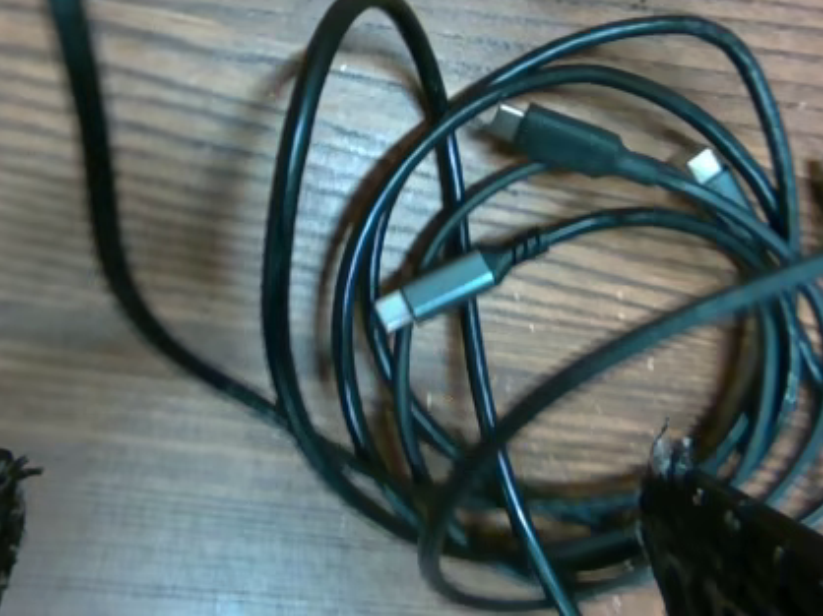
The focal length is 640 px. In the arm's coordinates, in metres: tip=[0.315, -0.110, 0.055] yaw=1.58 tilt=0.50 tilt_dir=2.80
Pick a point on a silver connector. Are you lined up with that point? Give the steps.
Silver connector: at (506, 121)
Where the gripper would land: (290, 405)
Gap right in the picture ≈ 0.054 m
Gap up in the picture ≈ 0.071 m
Picture right, in the arm's axes = (cos(yaw), sin(yaw)) = (cos(1.58), sin(1.58)) = (-0.009, 1.000)
Picture up, in the arm's axes = (-sin(yaw), cos(yaw)) = (-1.000, -0.009)
Move = gap right * picture right + gap up * picture up = 0.054 * (-0.009, 1.000) + 0.071 * (-1.000, -0.009) = (-0.071, 0.053) m
Target = tip + move = (0.315, -0.110) + (-0.071, 0.053) = (0.244, -0.057) m
Length of the move = sqrt((-0.071)^2 + 0.053^2) = 0.089 m
Lined up (within 0.02 m)? 0.089 >= 0.02, so no
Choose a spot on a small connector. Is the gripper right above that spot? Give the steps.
Small connector: at (453, 282)
Where the gripper would land: (290, 405)
Gap right in the picture ≈ 0.036 m
Gap up in the picture ≈ 0.031 m
Picture right, in the arm's axes = (cos(yaw), sin(yaw)) = (cos(1.58), sin(1.58)) = (-0.009, 1.000)
Picture up, in the arm's axes = (-sin(yaw), cos(yaw)) = (-1.000, -0.009)
Move = gap right * picture right + gap up * picture up = 0.036 * (-0.009, 1.000) + 0.031 * (-1.000, -0.009) = (-0.031, 0.036) m
Target = tip + move = (0.315, -0.110) + (-0.031, 0.036) = (0.284, -0.074) m
Length of the move = sqrt((-0.031)^2 + 0.036^2) = 0.048 m
Lined up (within 0.02 m)? 0.048 >= 0.02, so no
